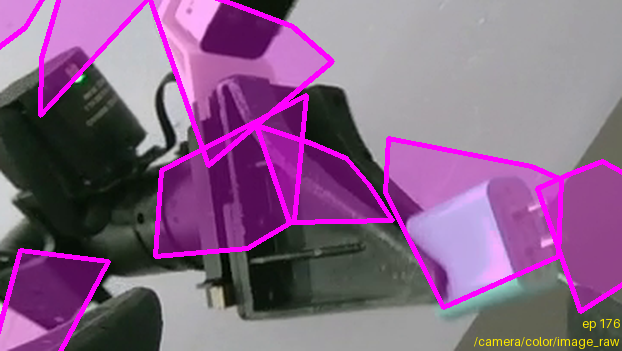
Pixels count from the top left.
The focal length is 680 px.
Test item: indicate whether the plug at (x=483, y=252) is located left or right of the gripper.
right
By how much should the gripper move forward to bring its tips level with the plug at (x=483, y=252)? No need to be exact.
6 centimetres
